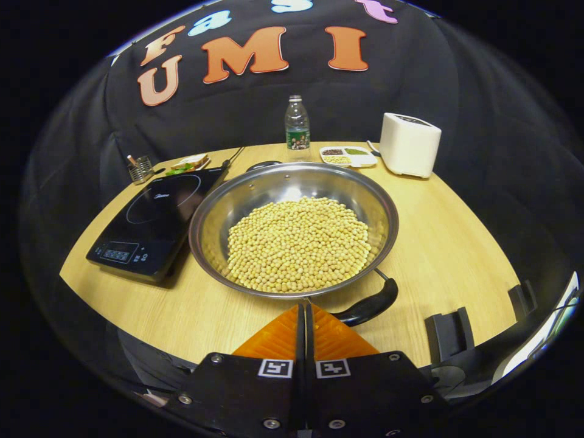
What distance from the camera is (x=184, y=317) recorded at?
182 mm

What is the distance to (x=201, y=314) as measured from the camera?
18.8 cm

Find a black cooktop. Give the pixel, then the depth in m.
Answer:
[156, 222], 0.272 m

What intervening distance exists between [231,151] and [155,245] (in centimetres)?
58.0

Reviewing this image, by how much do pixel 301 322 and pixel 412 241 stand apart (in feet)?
0.79

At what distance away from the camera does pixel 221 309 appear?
195 millimetres

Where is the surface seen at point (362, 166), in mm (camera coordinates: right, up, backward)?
(186, 159, -480)

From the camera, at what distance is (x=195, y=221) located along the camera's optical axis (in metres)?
0.23

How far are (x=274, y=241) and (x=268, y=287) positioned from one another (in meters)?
0.08

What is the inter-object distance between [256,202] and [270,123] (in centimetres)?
56.4

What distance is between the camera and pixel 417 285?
19.7cm

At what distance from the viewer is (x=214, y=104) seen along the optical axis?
634mm

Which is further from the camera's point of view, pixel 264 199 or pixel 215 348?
pixel 264 199

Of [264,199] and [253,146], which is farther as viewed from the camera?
[253,146]

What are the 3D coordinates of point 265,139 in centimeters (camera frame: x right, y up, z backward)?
(-11.6, 38.6, -75.9)

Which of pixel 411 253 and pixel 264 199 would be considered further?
pixel 264 199

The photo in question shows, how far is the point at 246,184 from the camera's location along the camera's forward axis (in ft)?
1.03

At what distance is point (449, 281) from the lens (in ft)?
0.62
